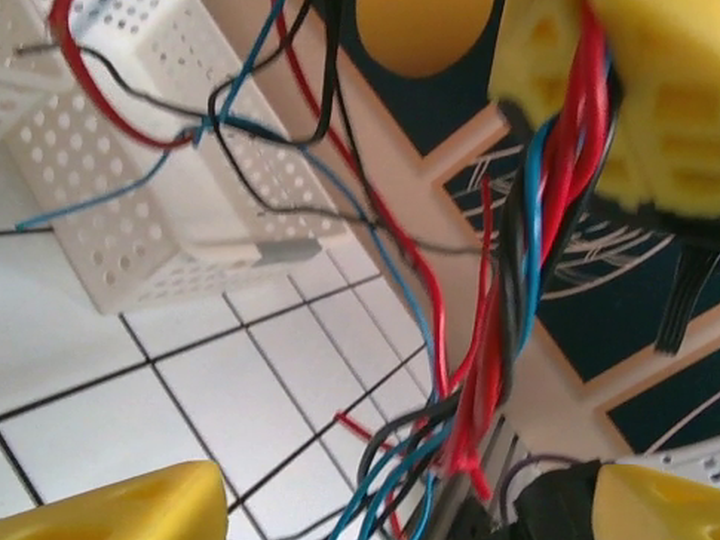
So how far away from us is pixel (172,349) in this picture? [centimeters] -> Pixel (172,349) is at a depth of 38.5 centimeters.
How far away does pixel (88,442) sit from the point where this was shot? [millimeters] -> The distance from the camera to pixel (88,442) is 303 millimeters.
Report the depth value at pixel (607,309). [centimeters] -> Along the camera's viewing axis, pixel (607,309) is 68.9 centimeters out.
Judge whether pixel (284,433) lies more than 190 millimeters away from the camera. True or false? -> True.
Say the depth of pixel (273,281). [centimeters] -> The camera is separated from pixel (273,281) by 52.5 centimeters.
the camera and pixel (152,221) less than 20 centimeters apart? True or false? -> False.
